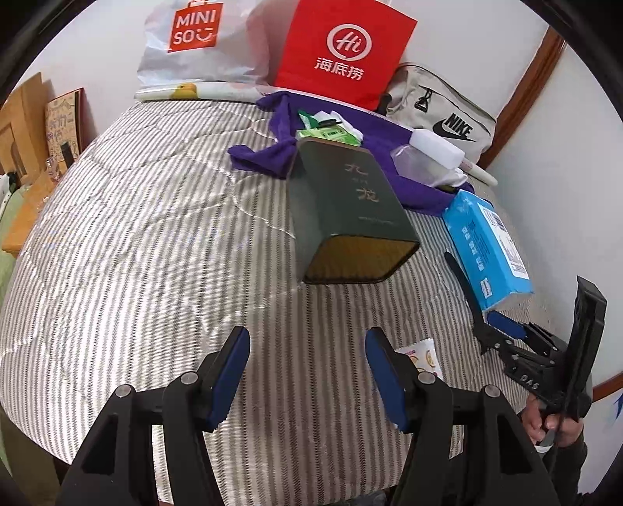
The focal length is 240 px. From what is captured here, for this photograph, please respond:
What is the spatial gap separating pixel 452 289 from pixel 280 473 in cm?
24.7

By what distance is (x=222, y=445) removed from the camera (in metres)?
0.11

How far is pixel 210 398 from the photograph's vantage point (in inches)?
2.52

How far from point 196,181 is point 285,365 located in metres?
0.20

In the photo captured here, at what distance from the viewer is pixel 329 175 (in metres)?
0.17

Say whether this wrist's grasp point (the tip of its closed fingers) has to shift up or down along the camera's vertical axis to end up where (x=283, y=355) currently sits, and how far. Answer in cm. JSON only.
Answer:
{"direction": "down", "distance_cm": 2.3}

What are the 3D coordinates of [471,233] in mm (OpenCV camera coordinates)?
(208, -47, 250)

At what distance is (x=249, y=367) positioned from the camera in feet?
0.48

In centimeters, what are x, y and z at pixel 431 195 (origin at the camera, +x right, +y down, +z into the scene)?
(16.0, -9.8, 27.1)

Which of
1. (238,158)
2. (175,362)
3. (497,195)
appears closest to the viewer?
(175,362)

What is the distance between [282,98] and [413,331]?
1.188 ft

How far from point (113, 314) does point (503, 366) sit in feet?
1.34

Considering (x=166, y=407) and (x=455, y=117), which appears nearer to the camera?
(x=166, y=407)

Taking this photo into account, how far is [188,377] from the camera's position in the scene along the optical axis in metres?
0.07

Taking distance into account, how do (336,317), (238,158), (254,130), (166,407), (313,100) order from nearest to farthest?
1. (166,407)
2. (336,317)
3. (238,158)
4. (254,130)
5. (313,100)

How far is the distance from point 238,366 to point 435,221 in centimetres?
31.3

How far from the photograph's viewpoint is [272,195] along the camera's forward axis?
0.755 feet

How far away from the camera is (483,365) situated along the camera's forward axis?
0.658 ft

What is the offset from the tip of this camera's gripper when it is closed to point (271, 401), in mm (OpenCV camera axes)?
(-24, 51, 7)

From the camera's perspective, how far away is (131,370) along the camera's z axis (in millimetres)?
117

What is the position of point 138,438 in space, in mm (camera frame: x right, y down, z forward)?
(-52, 52, 46)

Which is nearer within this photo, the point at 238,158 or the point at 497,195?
the point at 238,158

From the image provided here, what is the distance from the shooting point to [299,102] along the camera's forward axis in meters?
0.33

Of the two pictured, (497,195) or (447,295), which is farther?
(497,195)

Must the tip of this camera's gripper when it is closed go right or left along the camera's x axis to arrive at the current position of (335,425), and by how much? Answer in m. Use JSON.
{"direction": "right", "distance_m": 0.019}

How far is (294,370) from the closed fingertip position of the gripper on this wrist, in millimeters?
41

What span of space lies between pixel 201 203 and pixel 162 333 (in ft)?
0.40
